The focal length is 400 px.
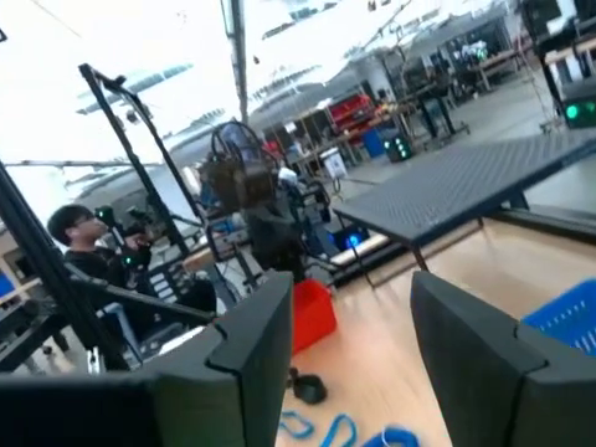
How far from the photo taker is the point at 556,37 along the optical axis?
2889 millimetres

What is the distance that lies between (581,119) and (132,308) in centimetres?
343.4

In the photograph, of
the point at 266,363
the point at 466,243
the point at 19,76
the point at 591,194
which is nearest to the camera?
the point at 266,363

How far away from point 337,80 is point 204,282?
320.9 centimetres

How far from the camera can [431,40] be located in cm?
437.1

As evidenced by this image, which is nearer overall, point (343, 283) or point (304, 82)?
point (343, 283)

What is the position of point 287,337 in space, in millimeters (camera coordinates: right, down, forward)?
(-2, 26, 92)

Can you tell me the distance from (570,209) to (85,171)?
411.7cm

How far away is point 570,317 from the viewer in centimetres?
32.3

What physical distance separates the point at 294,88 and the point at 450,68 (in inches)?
68.85

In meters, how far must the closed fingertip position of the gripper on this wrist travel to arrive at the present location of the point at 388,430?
0.31

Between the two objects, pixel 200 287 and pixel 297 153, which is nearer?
pixel 200 287

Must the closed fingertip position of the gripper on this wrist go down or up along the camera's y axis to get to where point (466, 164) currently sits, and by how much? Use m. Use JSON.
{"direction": "up", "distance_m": 0.091}

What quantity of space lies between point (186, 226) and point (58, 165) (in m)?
2.49

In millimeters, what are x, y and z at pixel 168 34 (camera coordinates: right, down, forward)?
(-1252, -1837, 3955)

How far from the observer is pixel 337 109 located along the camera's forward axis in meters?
4.56

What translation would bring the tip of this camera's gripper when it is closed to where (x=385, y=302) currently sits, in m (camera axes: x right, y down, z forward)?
(0.117, 0.102, 0.500)

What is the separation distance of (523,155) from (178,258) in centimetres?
192.2

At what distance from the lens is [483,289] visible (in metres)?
0.51

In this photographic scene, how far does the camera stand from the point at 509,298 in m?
0.46

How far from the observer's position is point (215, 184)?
0.63 meters

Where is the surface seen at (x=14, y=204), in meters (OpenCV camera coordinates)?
(-0.460, -0.031, 0.677)

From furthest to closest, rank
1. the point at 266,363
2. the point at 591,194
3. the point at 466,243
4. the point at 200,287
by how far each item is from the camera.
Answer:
the point at 591,194, the point at 200,287, the point at 466,243, the point at 266,363

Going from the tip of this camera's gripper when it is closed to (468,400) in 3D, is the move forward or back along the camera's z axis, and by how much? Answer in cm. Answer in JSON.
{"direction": "back", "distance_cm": 3.4}

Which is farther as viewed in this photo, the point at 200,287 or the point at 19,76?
the point at 19,76

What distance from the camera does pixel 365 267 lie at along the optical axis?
2.444ft

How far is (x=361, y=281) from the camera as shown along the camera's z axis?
723 mm
